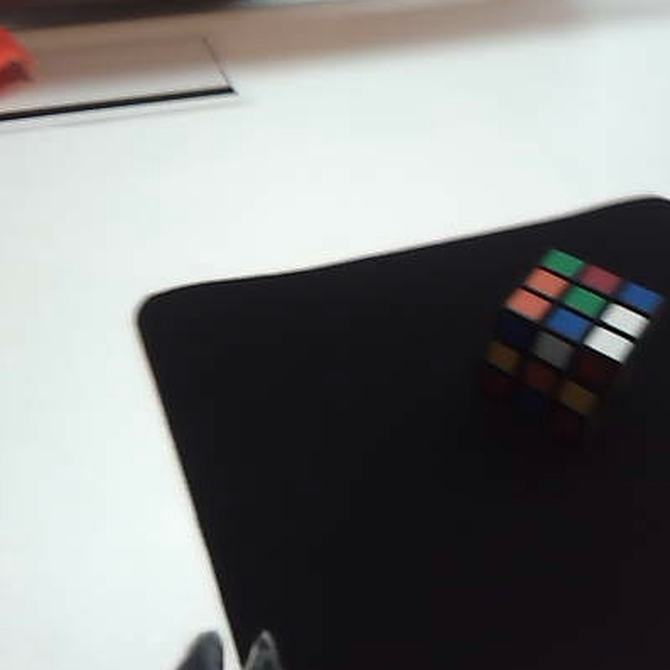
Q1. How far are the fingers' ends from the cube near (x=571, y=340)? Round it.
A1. 28 cm

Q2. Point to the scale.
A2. There isn't a scale in this view.

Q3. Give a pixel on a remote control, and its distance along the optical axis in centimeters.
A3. I'd need a view that shows the remote control, and this one doesn't.

